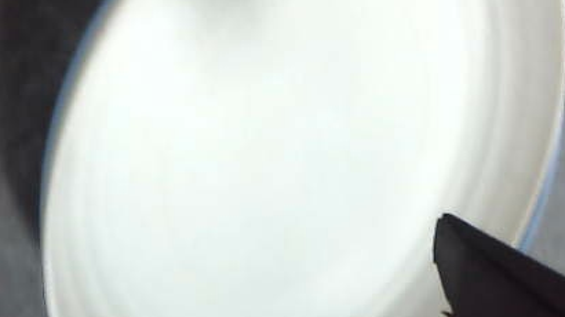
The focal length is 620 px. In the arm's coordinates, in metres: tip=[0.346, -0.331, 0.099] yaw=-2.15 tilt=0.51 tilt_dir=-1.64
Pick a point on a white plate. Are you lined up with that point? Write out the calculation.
White plate: pixel (307, 127)
Going straight down, the gripper lands at: (117, 168)
Error right in the picture ≈ 0.067 m
Error up in the picture ≈ 0.005 m
Picture right, in the arm's axes = (cos(yaw), sin(yaw)) = (cos(-2.15), sin(-2.15)) = (-0.547, -0.837)
Picture up, in the arm's axes = (-sin(yaw), cos(yaw)) = (0.837, -0.547)
Move = error right × picture right + error up × picture up = 0.067 × (-0.547, -0.837) + 0.005 × (0.837, -0.547) = (-0.032, -0.059) m
Target = tip + move = (0.346, -0.331) + (-0.032, -0.059) = (0.314, -0.390) m
Length of the move = √((-0.032)² + (-0.059)²) = 0.067 m
Lined up (within 0.02 m)? 0.067 ≥ 0.02, so no
